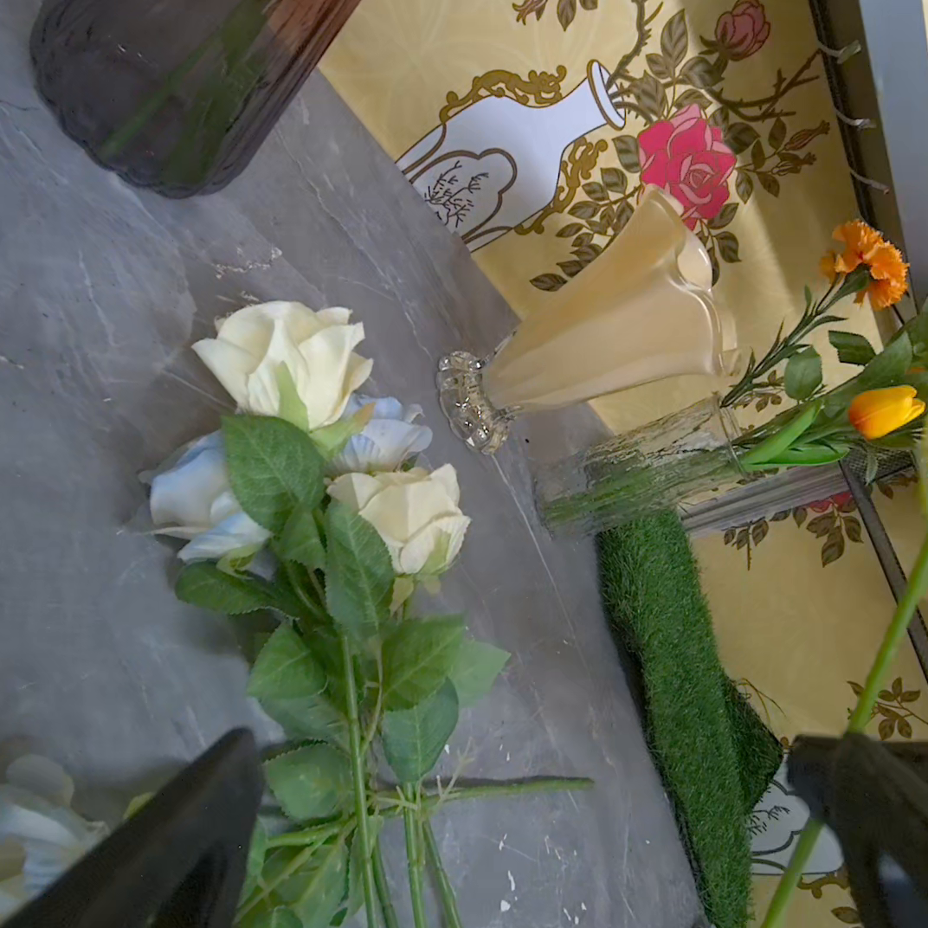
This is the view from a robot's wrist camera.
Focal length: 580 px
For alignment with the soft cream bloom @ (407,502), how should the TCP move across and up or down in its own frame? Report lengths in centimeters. The gripper should go 6.5 centimeters to the left and 7.4 centimeters down.
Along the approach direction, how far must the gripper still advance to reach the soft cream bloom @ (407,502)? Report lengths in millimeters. Roughly 187 millimeters ahead of the tips.
